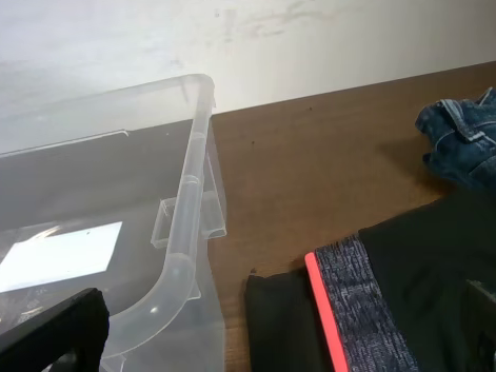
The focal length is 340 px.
<question>Hey, is the black garment at column 462, row 239 within 10 cm of your fingertips right now?</question>
<answer>No</answer>
